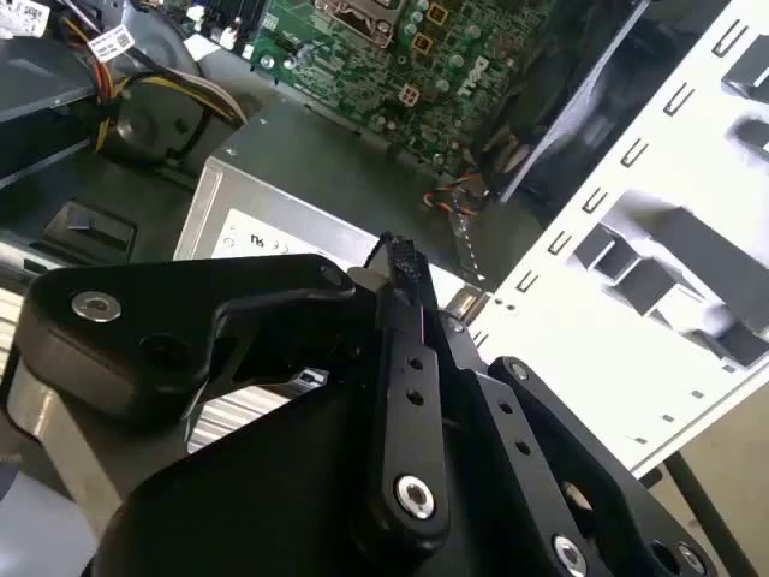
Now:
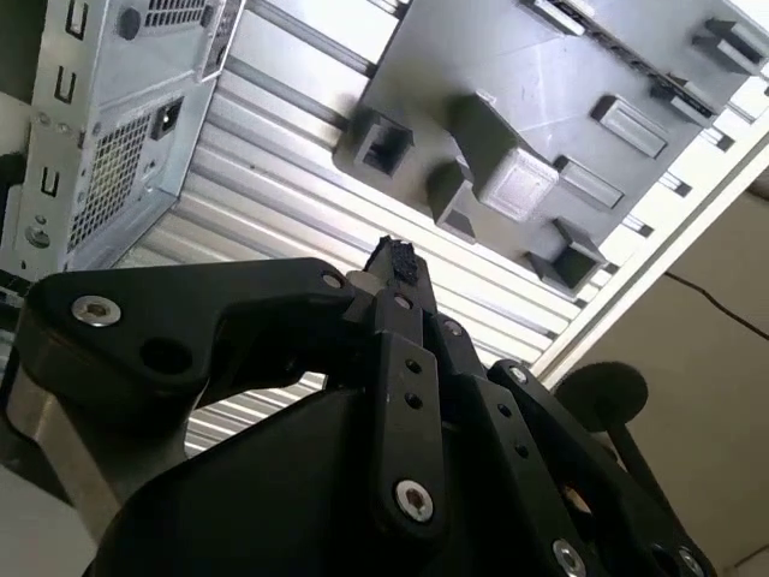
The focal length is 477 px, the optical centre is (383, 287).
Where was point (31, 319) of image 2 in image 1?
on the gripper
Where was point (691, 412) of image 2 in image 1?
[738, 433]
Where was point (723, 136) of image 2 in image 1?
out of view
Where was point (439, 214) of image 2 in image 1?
[647, 308]
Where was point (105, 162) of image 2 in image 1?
hidden
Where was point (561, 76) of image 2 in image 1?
[760, 195]
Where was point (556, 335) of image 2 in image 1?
[705, 396]
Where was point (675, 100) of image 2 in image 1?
out of view
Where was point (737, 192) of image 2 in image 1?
out of view
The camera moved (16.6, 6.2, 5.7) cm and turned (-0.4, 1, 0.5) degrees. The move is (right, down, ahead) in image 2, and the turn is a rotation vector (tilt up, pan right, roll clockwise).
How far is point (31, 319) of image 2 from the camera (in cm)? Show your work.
In image 1: it moves with the camera, so can't triangulate
Estimated depth: about 6.5 cm
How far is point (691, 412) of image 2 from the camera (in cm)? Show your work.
In image 1: (738, 433)
Lens distortion: small
With the camera's turn undone = (738, 433) rotated by (0.4, -1, -0.5) degrees = (726, 425)
Shift in x = 726 - 691 = 35 px
Pixels from centre = 726 - 383 = 343 px
Depth = (focal length * move right - pixels from centre * move ahead) / shift = (477 * 16.6 - 343 * 5.7) / 35 = (7918.2 - 1955.1) / 35 = 5963.1 / 35 = 170.4 cm
